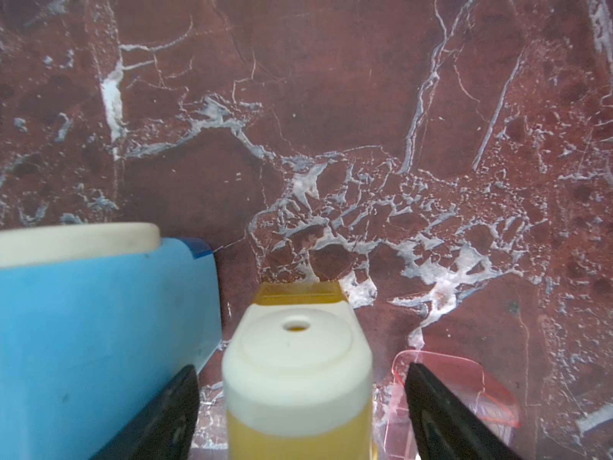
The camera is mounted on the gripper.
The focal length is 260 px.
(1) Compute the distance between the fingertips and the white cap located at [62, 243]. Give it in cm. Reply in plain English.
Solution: Distance from the fingertips to the white cap located at [62, 243]: 8.5 centimetres.
